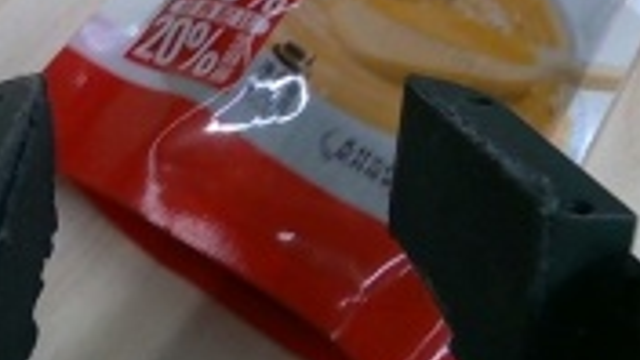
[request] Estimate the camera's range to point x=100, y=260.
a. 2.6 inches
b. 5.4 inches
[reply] b.
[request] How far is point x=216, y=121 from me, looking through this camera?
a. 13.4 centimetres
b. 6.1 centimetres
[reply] a.
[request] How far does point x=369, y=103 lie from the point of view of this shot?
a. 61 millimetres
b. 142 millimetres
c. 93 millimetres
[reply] b.
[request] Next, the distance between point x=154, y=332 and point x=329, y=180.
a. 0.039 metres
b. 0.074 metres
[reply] a.
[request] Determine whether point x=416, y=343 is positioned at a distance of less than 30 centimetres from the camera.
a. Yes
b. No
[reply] a.
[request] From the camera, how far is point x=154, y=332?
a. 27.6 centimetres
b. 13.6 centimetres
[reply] b.
